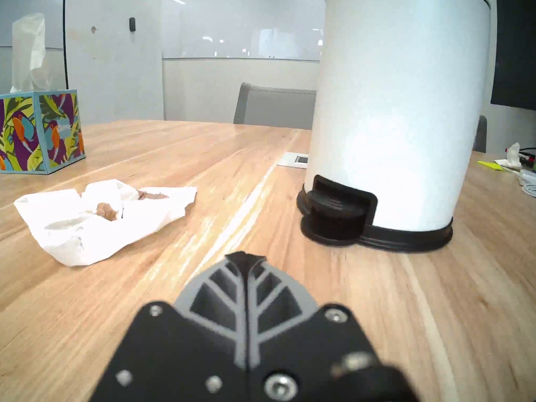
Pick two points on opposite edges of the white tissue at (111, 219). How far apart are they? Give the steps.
Actual size ≈ 13.0 cm
Endpoints: (31, 234), (186, 206)
Size in pixels = sqrt((186 - 31)^2 + (234 - 206)^2) = 158 px
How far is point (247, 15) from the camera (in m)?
2.511
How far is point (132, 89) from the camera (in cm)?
241.9
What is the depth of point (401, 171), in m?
0.205
